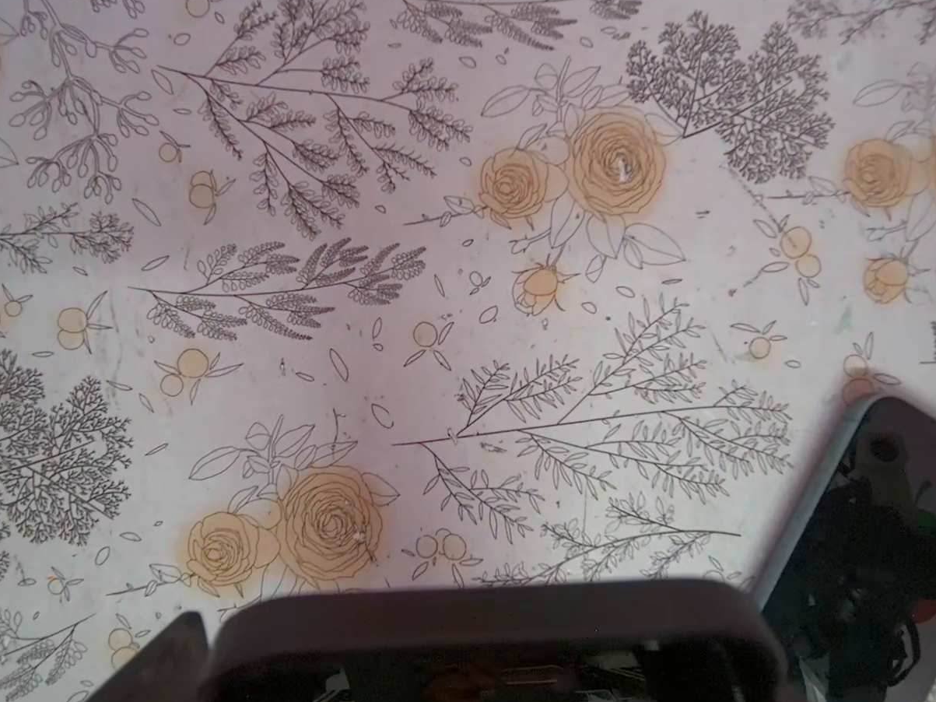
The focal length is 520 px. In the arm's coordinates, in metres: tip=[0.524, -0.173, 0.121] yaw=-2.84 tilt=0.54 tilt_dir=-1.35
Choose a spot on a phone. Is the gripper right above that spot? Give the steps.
Phone: at (913, 503)
Spot straight below the gripper: (439, 499)
Error right in the image ≈ 0.174 m
Error up in the image ≈ -0.001 m
Image right, in the arm's axes = (cos(yaw), sin(yaw)) = (cos(-2.84), sin(-2.84)) = (-0.955, -0.297)
Image up, in the arm's axes = (-sin(yaw), cos(yaw)) = (0.297, -0.955)
Move = error right × image right + error up × image up = 0.174 × (-0.955, -0.297) + (-0.001) × (0.297, -0.955) = (-0.166, -0.051) m
Goal = tip + move = (0.524, -0.173) + (-0.166, -0.051) = (0.358, -0.224) m
Distance to move = √((-0.166)² + (-0.051)²) = 0.174 m
Lined up (within 0.02 m)? 0.174 ≥ 0.02, so no
